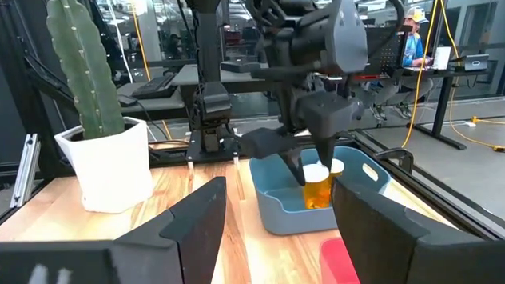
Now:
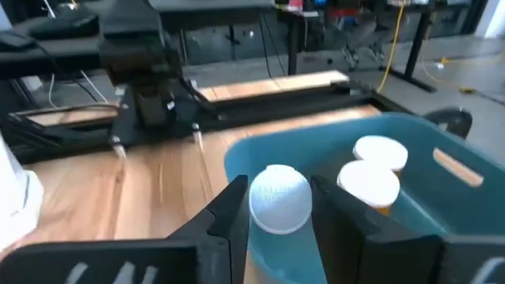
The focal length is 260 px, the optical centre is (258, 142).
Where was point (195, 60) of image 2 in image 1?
[237, 114]
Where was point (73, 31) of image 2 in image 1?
[157, 94]
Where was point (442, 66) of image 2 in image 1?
[473, 125]
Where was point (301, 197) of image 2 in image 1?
moved
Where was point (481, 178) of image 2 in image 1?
[377, 177]
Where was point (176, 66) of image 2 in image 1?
[226, 117]
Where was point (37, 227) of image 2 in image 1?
[152, 195]
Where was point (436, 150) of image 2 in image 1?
[364, 164]
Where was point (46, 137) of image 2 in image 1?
[153, 154]
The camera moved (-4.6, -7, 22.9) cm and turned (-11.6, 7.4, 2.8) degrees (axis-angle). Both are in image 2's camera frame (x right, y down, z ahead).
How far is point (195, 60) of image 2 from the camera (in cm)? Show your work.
In image 1: (237, 114)
Lens distortion: small
Corrected for the turn = (237, 114) rotated by (11.6, -7.4, -2.8) degrees = (198, 60)
Parallax in x = 198 - 195 = 3 px, too small to triangulate
Estimated depth ≈ 332.9 cm
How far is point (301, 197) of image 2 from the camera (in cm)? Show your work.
In image 1: it moved, so can't triangulate
Estimated depth ≈ 9.9 cm
